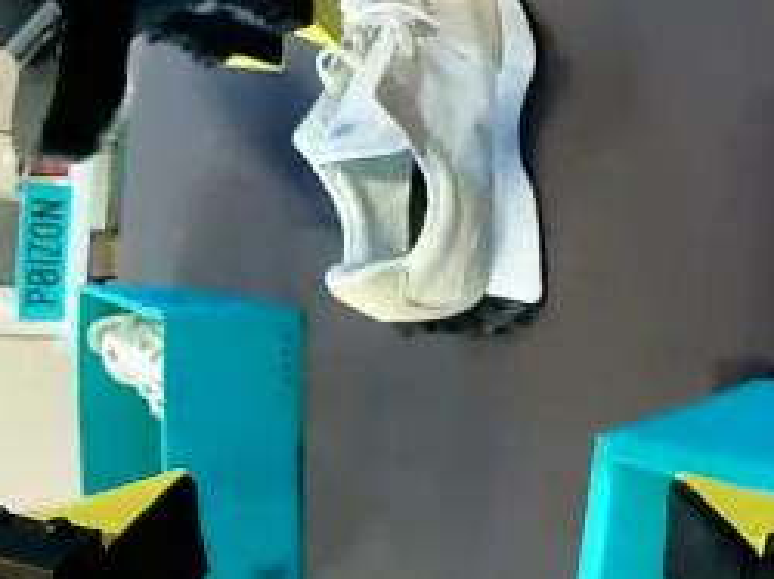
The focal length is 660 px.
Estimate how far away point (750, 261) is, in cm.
30.2
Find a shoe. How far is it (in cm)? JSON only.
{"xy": [410, 131], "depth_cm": 35.1}
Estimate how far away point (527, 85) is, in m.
0.405
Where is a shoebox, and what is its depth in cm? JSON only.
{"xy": [230, 431], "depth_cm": 54.0}
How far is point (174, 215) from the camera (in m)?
0.876
